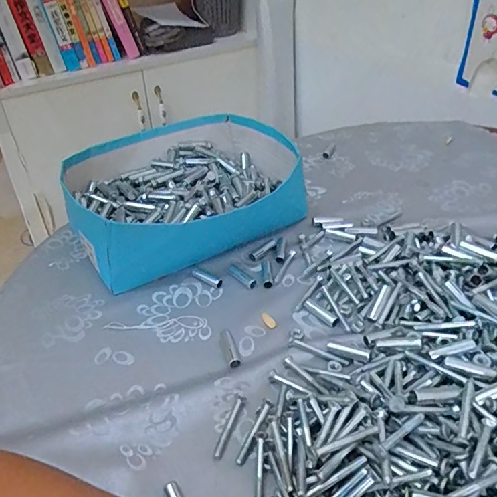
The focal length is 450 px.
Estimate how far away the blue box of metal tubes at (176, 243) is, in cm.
61.7
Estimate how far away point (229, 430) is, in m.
0.37
